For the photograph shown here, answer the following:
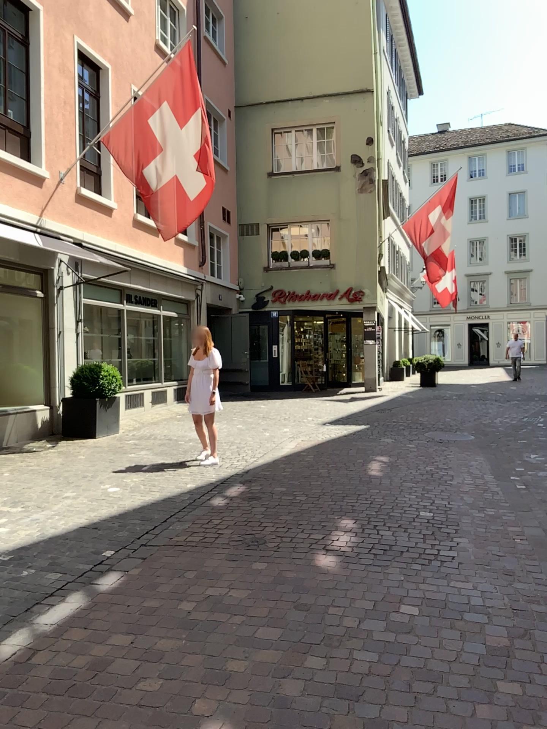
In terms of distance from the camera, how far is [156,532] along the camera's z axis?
15.2 feet

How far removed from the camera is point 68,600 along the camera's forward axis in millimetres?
3398

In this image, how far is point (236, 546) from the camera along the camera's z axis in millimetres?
4180

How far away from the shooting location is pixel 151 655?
2760 mm

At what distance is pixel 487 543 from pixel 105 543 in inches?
106

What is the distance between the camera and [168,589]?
3518 mm

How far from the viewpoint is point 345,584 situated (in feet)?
11.5

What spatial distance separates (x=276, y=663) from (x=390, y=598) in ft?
2.99

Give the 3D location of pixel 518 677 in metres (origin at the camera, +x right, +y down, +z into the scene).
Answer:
(1.02, 1.32, 2.56)

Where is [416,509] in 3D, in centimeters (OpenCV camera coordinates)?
(114, 118, 491)

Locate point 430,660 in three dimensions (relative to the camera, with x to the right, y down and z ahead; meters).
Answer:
(0.68, 1.31, 2.68)

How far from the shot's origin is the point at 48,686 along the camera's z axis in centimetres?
251

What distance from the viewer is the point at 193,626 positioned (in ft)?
9.94

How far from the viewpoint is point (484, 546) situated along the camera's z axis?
4152mm
